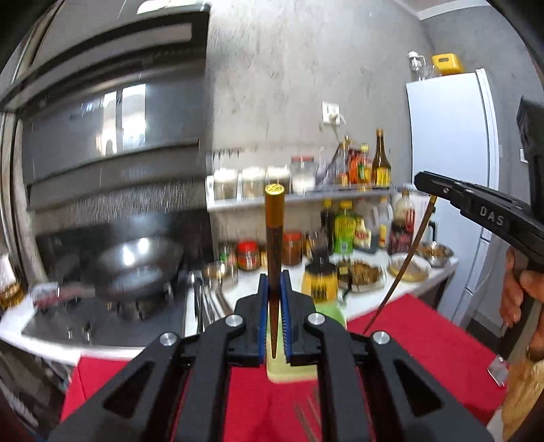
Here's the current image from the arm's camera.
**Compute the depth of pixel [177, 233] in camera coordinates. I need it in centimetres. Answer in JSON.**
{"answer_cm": 73.0}

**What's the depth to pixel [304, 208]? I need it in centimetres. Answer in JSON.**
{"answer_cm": 85.4}

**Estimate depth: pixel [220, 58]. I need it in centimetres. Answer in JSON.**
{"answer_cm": 58.2}

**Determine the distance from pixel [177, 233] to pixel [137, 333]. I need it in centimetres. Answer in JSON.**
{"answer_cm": 40.3}

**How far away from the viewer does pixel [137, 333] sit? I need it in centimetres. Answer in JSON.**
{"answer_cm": 42.6}

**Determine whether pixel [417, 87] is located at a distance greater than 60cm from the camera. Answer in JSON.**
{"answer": true}

